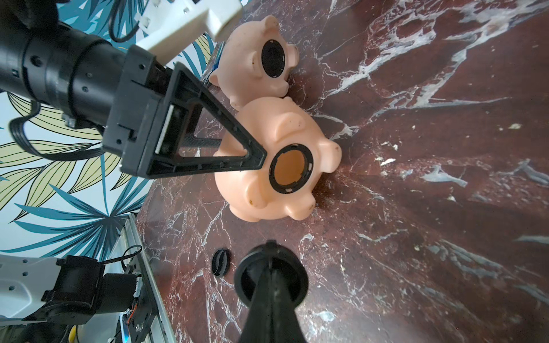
### So how far is the black plug at 220,263 from the peach pig at 276,166?
(A) 184 millimeters
(B) 91 millimeters
(C) 23 millimeters
(D) 45 millimeters
A

### So how far is the surface at 433,132 from the surface at 262,76?
(A) 703 millimeters
(B) 196 millimeters
(C) 371 millimeters
B

### So how far is the surface at 436,179 from the surface at 494,115?
(A) 57 millimeters
(B) 31 millimeters
A

